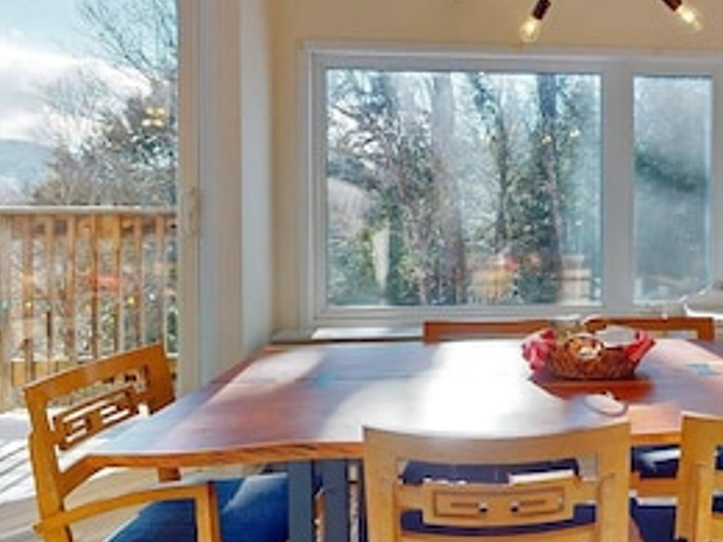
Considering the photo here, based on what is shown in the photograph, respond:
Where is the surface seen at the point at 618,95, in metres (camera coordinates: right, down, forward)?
(1.22, -0.83, 3.28)

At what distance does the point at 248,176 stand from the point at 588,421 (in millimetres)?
1990

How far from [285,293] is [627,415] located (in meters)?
2.20

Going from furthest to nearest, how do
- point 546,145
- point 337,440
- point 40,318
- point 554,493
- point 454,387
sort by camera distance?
1. point 546,145
2. point 40,318
3. point 454,387
4. point 337,440
5. point 554,493

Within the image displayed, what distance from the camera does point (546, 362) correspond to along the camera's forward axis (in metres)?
1.89

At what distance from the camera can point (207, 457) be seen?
1.50 meters

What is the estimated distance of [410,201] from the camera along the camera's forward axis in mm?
3492

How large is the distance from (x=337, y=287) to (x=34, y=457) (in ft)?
6.38

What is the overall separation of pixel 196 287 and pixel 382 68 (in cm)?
127

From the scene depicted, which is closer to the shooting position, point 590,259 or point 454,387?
point 454,387

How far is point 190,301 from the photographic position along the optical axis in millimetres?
3068

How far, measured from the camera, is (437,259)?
3.50 metres

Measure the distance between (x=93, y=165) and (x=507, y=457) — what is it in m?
2.13

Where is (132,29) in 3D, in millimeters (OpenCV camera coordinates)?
(-778, -883, 2923)

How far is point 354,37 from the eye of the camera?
3.34 m

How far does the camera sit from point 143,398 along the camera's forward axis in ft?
7.13

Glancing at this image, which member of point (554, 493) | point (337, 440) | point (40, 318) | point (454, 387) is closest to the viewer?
point (554, 493)

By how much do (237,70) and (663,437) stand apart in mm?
2223

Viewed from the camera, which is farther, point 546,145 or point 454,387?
point 546,145

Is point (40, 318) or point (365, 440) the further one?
point (40, 318)

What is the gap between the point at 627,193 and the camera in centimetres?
331

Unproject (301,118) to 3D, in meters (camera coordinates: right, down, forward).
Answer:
(-0.23, -0.69, 3.45)

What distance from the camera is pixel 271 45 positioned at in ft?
11.1
